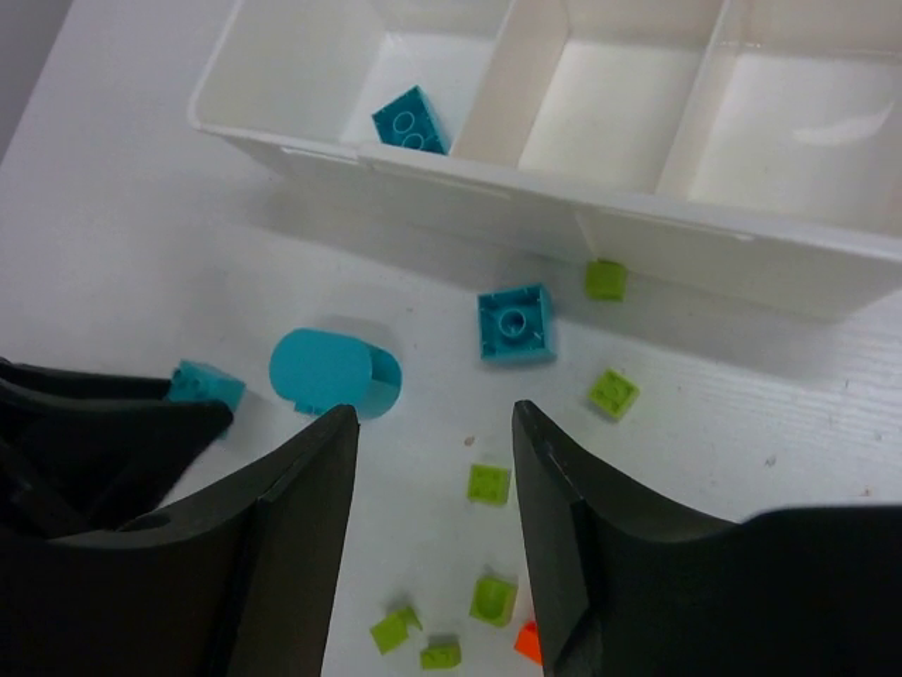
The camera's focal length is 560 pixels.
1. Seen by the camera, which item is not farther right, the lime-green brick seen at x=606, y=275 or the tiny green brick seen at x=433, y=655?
the tiny green brick
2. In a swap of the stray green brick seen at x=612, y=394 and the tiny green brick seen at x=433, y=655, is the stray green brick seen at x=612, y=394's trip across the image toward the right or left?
left
